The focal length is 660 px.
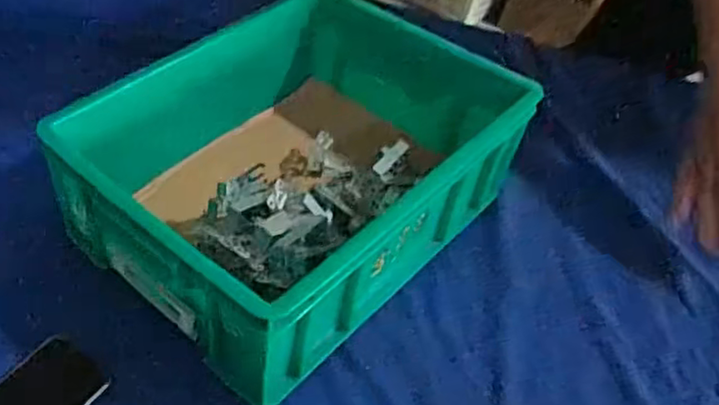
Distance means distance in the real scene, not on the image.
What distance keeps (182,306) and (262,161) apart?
26.8cm

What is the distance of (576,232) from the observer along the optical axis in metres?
0.798

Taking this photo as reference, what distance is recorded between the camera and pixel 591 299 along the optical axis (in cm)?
71.7

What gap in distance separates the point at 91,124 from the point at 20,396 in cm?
25.8

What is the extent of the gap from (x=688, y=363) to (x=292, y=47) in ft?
1.767

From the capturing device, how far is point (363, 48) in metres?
0.817

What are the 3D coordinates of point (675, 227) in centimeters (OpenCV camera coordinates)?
(32.3, 2.9, 76.4)

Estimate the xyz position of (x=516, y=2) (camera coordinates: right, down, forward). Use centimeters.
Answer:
(51.7, -68.2, 244.9)

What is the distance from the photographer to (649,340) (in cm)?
68.9

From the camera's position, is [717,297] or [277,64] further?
[277,64]

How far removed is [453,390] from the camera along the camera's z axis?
615mm

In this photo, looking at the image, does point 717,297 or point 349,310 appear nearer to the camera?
point 349,310

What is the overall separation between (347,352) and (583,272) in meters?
0.281

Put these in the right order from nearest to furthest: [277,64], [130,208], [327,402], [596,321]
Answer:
[130,208], [327,402], [596,321], [277,64]

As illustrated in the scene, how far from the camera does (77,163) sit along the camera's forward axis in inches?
21.22

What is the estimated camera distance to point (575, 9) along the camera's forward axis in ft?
7.580

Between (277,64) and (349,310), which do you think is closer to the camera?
(349,310)

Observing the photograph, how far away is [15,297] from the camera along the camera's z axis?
1.942 ft

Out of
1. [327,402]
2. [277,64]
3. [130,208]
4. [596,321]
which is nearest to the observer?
[130,208]

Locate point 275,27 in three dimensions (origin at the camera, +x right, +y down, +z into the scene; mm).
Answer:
(-103, -206, 790)

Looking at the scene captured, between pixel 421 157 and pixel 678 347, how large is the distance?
32.9cm

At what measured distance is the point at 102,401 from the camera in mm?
536

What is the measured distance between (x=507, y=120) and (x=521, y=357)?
224 mm
